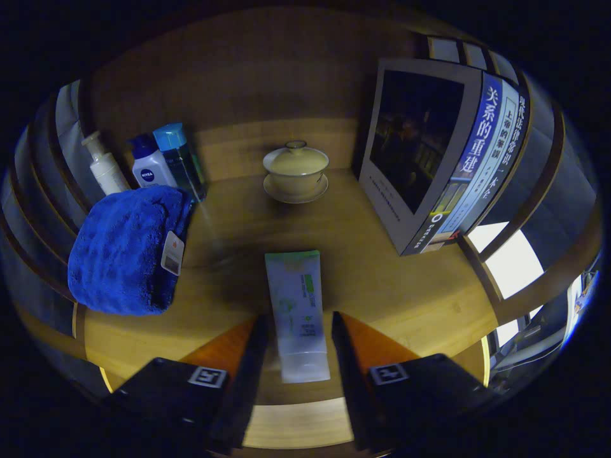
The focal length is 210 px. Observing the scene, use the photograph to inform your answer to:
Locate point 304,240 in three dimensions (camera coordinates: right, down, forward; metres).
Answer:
(-0.001, 0.017, 0.273)

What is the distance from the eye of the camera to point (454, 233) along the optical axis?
0.776ft

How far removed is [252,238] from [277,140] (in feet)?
0.58

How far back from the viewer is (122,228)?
0.648ft

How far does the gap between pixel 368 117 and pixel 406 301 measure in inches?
12.10

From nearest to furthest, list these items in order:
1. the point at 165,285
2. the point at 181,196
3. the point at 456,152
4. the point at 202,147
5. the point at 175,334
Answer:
the point at 456,152 → the point at 175,334 → the point at 165,285 → the point at 181,196 → the point at 202,147

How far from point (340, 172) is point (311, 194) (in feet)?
0.34

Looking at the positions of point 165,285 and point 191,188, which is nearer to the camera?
point 165,285

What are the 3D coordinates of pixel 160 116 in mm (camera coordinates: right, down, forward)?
(-207, -192, 201)

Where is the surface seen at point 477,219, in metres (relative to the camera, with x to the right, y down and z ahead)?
(0.241, -0.018, 0.217)

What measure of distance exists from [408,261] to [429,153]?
157 millimetres

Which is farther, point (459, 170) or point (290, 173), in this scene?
point (290, 173)

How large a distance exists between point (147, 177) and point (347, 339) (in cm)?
32.7

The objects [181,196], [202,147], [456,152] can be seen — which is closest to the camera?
[456,152]

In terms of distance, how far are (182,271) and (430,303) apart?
319 mm

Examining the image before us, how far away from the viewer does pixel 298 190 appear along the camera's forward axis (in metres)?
0.30

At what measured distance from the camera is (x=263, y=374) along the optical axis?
15.3 centimetres

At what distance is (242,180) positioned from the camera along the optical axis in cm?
36.6

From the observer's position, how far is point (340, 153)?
1.120 feet

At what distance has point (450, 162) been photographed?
0.15 meters

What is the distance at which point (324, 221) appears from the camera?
0.30 m

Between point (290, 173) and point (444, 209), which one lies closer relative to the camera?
point (444, 209)

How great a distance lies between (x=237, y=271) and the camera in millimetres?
239
